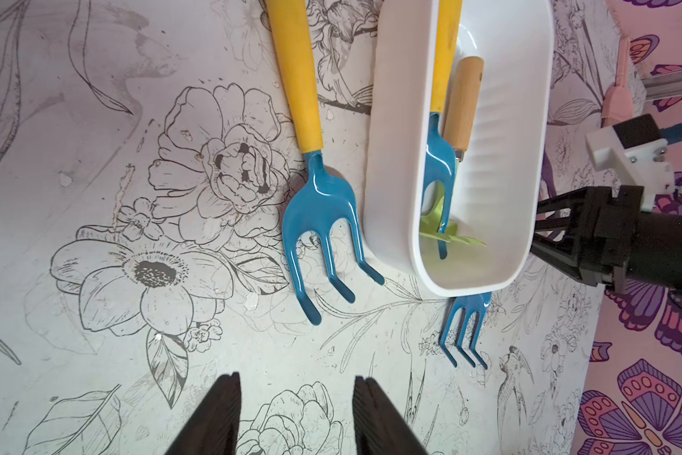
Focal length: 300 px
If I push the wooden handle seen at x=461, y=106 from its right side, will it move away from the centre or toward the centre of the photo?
Toward the centre
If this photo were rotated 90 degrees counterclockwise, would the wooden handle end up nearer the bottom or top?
Top
